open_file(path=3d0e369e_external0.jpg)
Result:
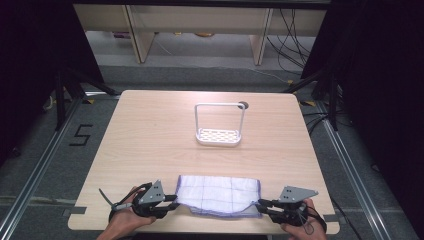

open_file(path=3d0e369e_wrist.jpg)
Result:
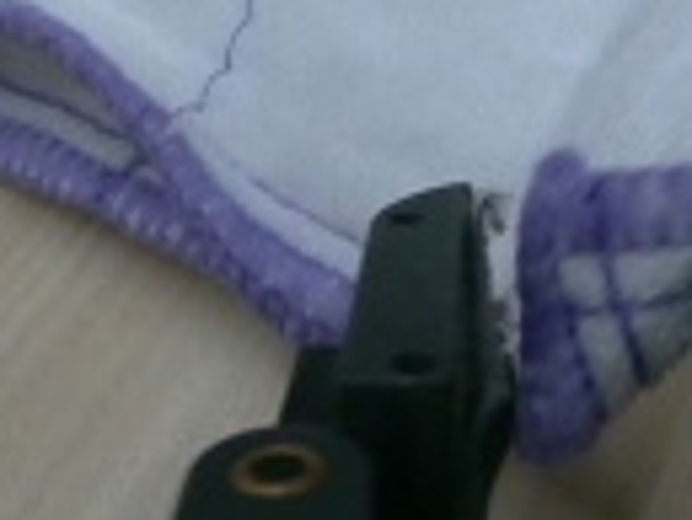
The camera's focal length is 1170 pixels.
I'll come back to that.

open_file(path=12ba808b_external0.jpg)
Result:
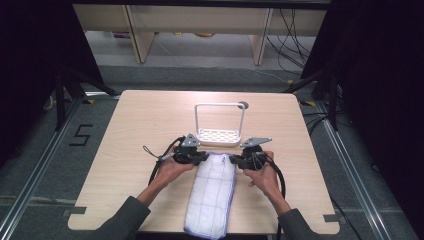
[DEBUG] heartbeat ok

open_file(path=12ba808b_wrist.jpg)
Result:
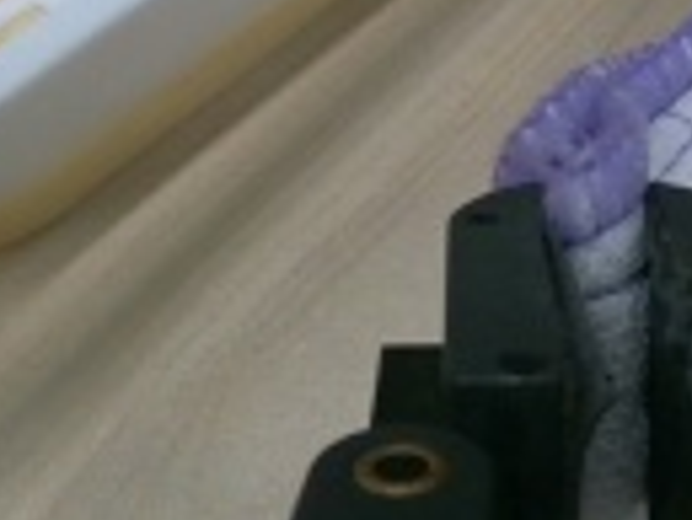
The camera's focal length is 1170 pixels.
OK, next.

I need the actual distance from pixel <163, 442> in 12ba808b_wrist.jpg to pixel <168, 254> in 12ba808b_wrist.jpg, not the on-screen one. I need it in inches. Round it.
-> 1 in.
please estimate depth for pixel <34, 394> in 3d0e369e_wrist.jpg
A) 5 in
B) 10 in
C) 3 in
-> A)
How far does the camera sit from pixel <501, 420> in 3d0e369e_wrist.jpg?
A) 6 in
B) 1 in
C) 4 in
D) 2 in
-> C)
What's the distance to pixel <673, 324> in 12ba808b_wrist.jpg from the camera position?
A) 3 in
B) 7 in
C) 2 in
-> A)
